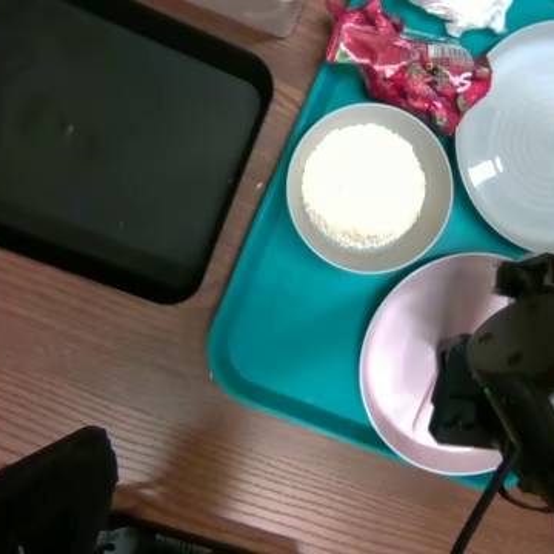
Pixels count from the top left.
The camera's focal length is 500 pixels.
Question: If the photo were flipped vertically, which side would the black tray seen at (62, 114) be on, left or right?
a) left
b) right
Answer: a

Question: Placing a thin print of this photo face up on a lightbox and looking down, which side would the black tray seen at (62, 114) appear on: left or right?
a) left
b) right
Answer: a

